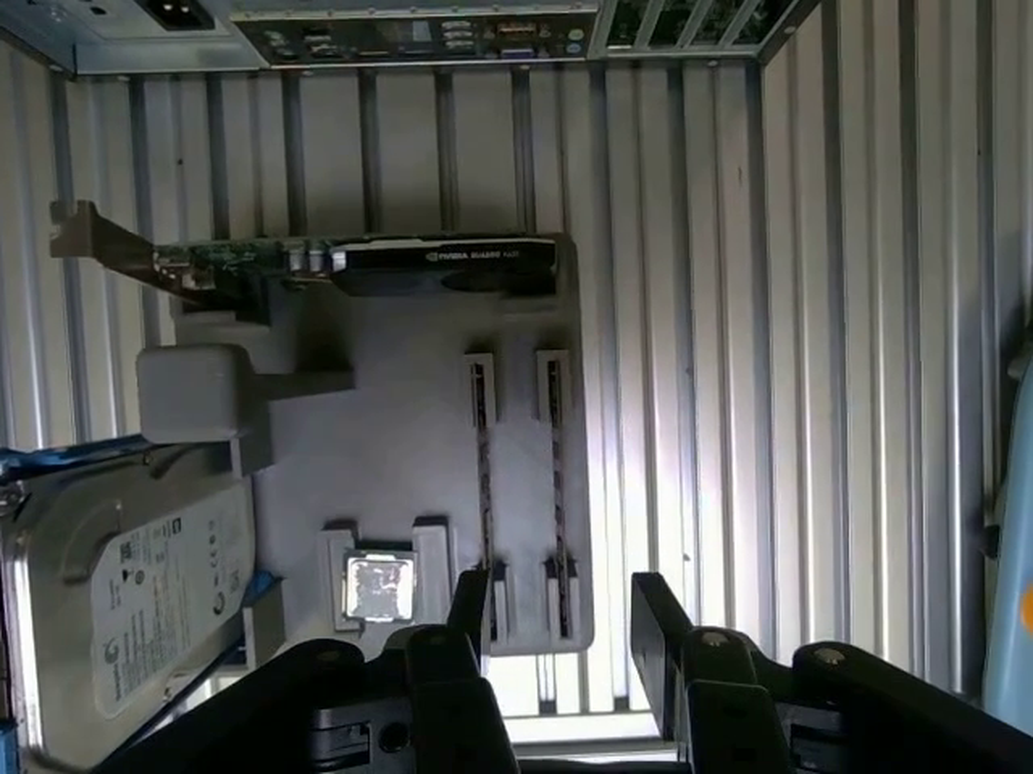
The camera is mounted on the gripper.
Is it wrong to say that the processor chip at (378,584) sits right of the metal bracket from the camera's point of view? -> no
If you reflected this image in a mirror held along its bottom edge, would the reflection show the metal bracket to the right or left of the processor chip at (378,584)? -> left
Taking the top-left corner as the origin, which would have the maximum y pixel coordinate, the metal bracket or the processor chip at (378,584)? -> the processor chip
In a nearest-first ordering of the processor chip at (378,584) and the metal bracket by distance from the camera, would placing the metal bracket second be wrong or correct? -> wrong
